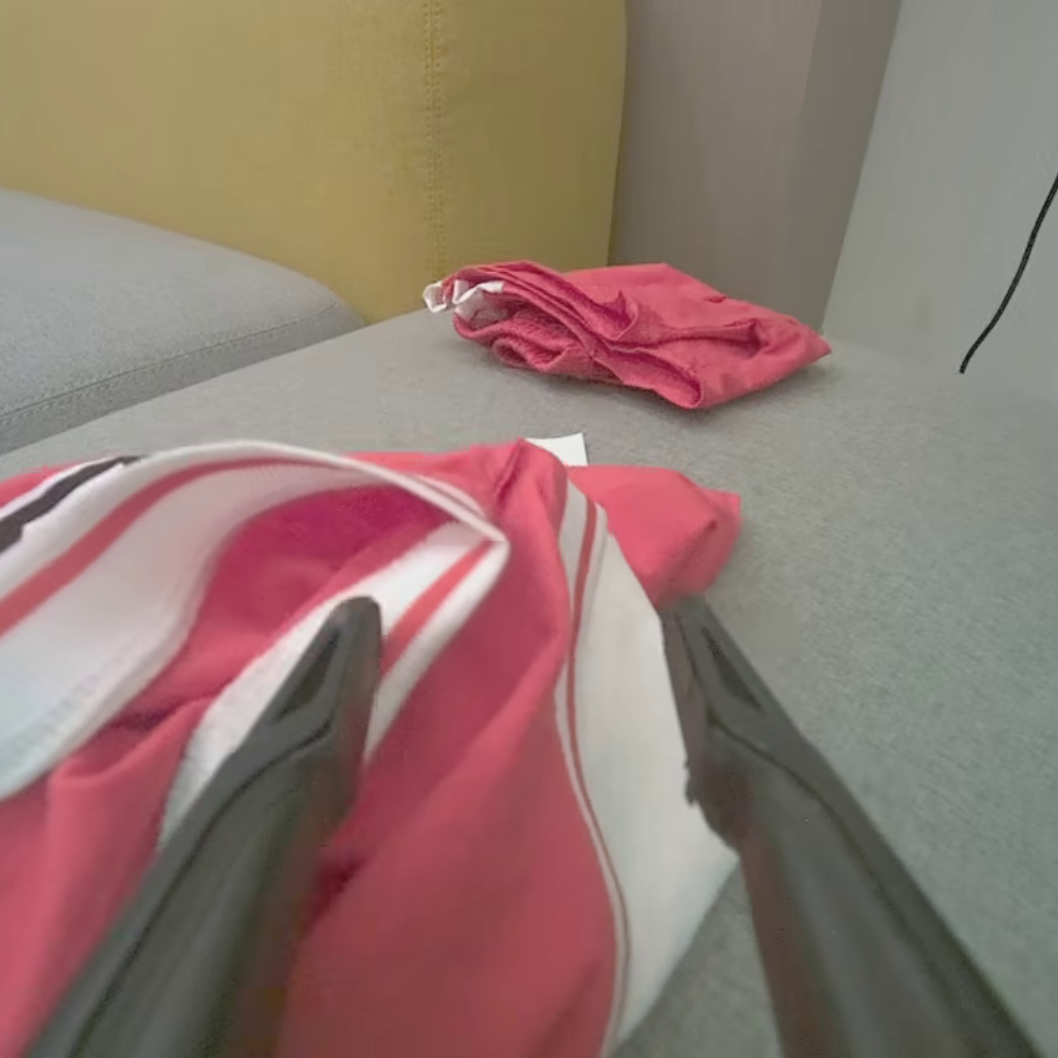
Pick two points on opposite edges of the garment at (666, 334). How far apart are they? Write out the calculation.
Physical size ≈ 19.4 cm
Edge pixels: (443, 279), (798, 367)
Apparent size = √((798 - 443)² + (367 - 279)²) = 366 px
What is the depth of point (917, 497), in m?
0.307
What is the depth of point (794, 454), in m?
0.325
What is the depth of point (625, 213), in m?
0.826
